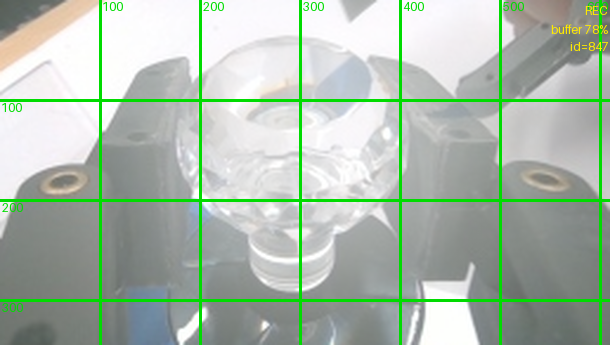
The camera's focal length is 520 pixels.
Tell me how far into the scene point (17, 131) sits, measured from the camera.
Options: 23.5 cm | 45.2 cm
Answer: 23.5 cm
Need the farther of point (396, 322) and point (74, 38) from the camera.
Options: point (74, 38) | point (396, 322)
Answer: point (74, 38)
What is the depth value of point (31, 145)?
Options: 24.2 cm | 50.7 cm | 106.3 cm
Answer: 24.2 cm
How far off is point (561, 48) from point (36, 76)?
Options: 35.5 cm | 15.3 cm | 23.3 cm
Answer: 23.3 cm
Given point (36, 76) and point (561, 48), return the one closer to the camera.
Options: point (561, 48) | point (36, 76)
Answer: point (561, 48)
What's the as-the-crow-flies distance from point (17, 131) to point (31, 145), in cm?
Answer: 1.0 cm.
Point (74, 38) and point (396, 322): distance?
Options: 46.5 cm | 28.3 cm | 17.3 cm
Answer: 46.5 cm
